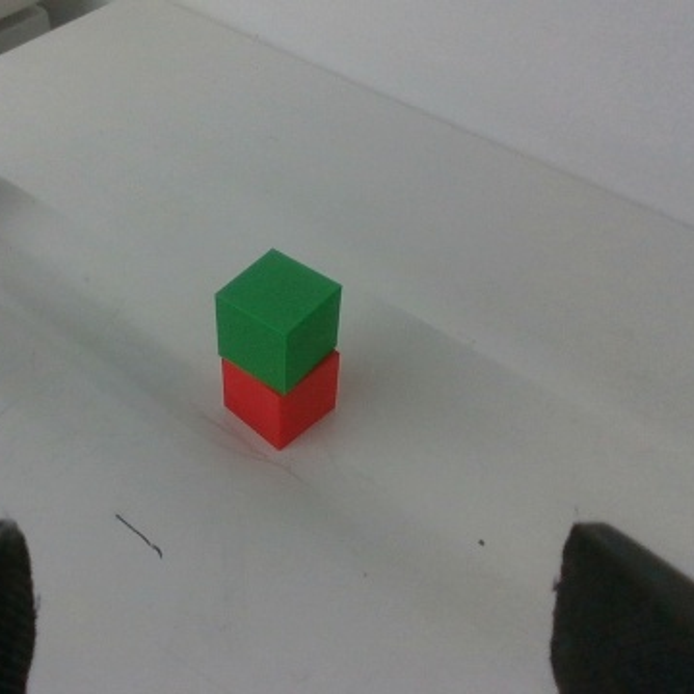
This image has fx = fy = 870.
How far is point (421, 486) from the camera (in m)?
0.511
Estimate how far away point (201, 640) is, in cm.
44.9
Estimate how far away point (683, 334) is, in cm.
59.1
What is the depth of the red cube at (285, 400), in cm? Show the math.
Physical size ≈ 6.7 cm
Endpoints: (226, 405), (336, 397)
Size in pixels = sqrt((336 - 226)^2 + (405 - 397)^2) = 110 px
Depth = focal length * physical size / size in pixels = 870 * 6.7 / 110 = 53.0 cm
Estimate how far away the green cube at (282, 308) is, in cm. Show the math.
Physical size ≈ 6.6 cm
Endpoints: (245, 369), (307, 269)
Size in pixels = sqrt((307 - 245)^2 + (369 - 269)^2) = 118 px
Depth = focal length * physical size / size in pixels = 870 * 6.6 / 118 = 48.7 cm
